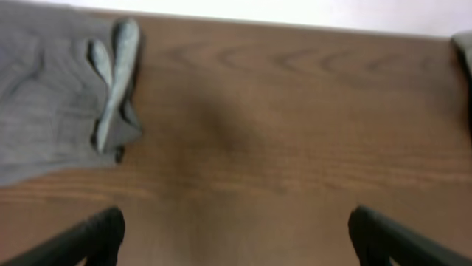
Question: left or right of the jaws: the cloth seen at (69, 124)
A: right B: left
Answer: B

Question: From the fingertips, how far forward (along the gripper axis) is the cloth seen at (69, 124)?
A: 0.197 metres B: 0.298 metres C: 0.451 metres D: 0.130 metres
Answer: A

